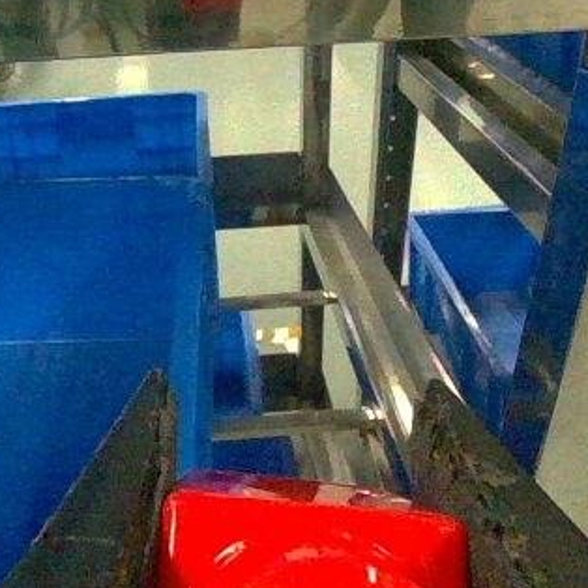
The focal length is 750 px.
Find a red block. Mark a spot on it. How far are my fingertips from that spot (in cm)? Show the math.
Where the fingertips would meet: pixel (296, 352), depth: about 10.1 cm
Red block: pixel (300, 564), depth: about 7.0 cm
Forward = object depth - fingertip depth = 7.0 - 10.1 = -3.1 cm
Right of the fingertips: about -0.2 cm
Down from the fingertips: about 1.3 cm
Total distance = sqrt(forward^2 + right^2 + down^2) = sqrt((-3.1)^2 + (-0.2)^2 + 1.3^2) = 3.4 cm
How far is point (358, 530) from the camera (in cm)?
7.3
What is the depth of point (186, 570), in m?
0.070
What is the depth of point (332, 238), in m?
0.908
